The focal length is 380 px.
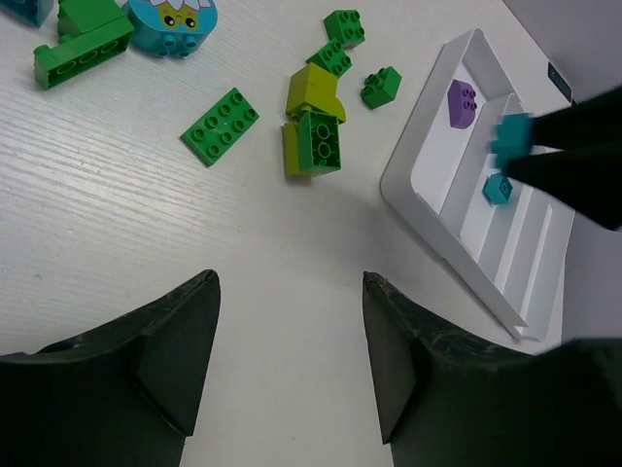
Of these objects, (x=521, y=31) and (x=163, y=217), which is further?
(x=521, y=31)

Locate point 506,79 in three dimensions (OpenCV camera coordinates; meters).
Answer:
(0.279, -0.217, 0.519)

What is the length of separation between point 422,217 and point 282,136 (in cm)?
17.8

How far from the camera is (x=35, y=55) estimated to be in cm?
21.8

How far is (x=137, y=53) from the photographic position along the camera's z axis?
277 mm

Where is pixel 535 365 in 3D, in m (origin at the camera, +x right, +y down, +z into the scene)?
(0.025, 0.014, 0.041)

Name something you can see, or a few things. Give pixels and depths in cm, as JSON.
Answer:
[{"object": "flat green brick", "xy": [221, 126], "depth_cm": 30.3}, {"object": "teal brick", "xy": [498, 188], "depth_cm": 51.9}, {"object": "long green brick", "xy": [83, 58], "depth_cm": 24.4}, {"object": "purple brick", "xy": [462, 102], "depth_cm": 48.7}, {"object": "tray", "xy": [418, 209], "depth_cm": 40.6}]

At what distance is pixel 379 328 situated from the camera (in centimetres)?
11.0

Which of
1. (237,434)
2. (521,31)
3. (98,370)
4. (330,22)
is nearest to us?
(98,370)

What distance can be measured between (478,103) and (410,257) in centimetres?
27.0

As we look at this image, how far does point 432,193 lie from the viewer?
470 millimetres

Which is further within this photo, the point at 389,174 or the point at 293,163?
the point at 389,174

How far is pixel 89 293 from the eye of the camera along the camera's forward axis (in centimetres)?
25.2

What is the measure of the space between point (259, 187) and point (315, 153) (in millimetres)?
56

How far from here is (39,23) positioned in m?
0.240

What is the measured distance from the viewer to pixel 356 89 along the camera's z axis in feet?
1.331

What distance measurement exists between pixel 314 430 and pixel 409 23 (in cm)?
47.2

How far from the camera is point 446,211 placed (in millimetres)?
469
